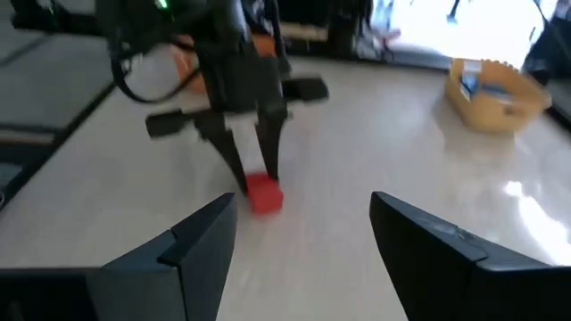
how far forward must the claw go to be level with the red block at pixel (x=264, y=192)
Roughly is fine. Around 16 centimeters forward.
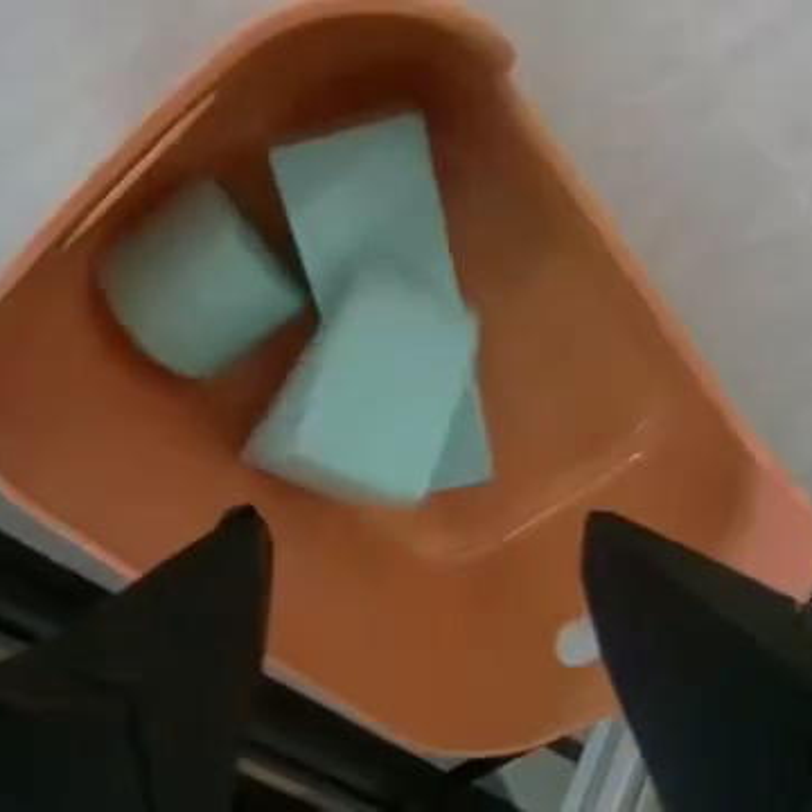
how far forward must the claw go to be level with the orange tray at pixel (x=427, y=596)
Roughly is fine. Around 8 centimeters forward.
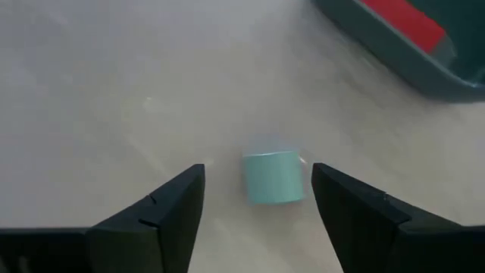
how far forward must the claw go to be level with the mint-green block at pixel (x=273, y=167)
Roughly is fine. Around 4 centimeters forward.
